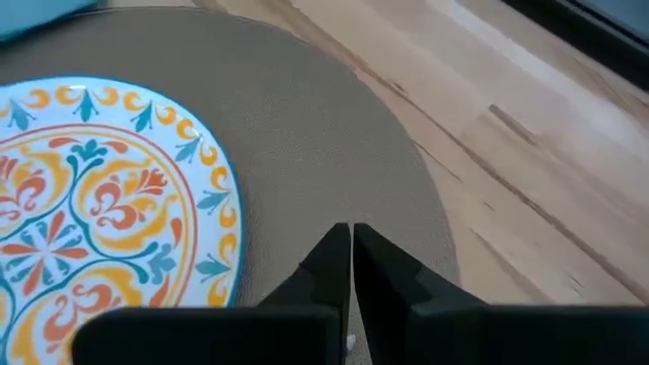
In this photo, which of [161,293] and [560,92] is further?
[560,92]

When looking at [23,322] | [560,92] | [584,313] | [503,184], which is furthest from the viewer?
[560,92]

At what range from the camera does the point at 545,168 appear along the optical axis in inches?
8.41

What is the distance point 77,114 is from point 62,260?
8.7cm

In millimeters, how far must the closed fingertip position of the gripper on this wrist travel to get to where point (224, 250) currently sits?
84

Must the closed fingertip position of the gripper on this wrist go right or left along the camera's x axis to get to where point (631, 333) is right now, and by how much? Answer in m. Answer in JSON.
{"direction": "right", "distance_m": 0.021}

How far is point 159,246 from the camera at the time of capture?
0.168 meters

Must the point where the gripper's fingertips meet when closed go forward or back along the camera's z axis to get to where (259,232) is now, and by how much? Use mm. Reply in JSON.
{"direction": "forward", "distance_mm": 74}

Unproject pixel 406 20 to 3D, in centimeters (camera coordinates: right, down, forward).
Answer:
(6.5, -13.0, 25.9)

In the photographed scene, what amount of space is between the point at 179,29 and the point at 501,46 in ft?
0.811

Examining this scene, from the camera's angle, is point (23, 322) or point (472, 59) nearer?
point (23, 322)

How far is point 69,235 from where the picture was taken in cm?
16.8

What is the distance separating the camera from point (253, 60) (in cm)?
23.3

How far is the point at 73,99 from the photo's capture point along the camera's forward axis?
0.193m

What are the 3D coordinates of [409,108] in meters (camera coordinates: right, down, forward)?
(0.059, -0.051, 0.225)

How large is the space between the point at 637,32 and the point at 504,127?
0.451 ft

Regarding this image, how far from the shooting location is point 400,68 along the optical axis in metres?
0.239

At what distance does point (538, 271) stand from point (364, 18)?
215mm

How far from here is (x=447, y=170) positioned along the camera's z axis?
208 mm

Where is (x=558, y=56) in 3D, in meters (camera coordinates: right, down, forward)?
(0.185, -0.100, 0.255)

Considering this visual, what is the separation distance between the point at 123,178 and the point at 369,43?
192 mm

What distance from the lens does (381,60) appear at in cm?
24.1

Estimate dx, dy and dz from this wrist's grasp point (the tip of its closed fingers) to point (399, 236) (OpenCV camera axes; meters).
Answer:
(0.033, 0.013, 0.079)

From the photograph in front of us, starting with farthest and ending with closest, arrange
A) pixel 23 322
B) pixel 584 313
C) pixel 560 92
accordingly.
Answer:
pixel 560 92
pixel 23 322
pixel 584 313

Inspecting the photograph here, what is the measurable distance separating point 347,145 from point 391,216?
2.10 inches

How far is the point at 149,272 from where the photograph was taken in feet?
0.534

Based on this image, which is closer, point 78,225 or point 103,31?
point 78,225
